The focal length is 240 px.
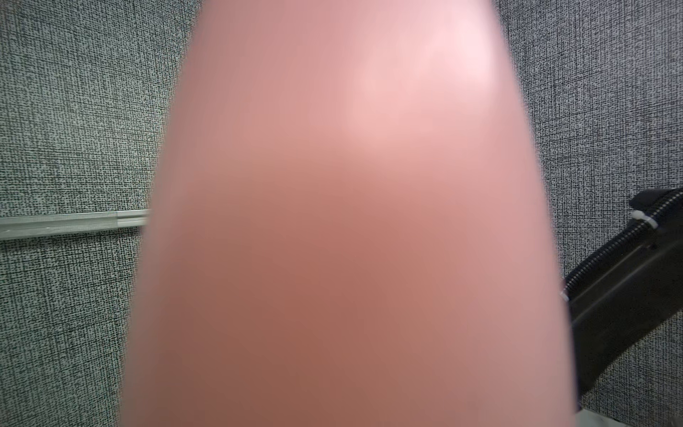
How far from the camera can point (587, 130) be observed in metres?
0.514

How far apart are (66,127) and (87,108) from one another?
0.145ft

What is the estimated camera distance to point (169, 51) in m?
0.503

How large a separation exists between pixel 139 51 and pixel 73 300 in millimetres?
450

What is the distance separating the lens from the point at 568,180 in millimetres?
545

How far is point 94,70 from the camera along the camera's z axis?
0.426 m

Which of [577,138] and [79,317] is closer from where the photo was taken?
[79,317]

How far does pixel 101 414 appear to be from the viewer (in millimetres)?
435

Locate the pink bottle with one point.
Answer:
(343, 221)

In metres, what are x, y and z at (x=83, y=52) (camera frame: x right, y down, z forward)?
(-0.467, -0.273, 0.419)

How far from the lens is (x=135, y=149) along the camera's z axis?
0.465 metres

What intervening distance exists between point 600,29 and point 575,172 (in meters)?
0.270

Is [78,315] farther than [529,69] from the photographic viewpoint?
No

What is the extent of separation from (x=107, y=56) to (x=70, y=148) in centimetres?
17.2

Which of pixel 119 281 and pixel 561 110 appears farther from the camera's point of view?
pixel 561 110

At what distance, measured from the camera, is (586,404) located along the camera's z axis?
54.8cm

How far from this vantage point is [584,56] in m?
0.506

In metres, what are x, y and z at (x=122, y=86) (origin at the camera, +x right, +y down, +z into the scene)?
(-0.430, -0.233, 0.450)
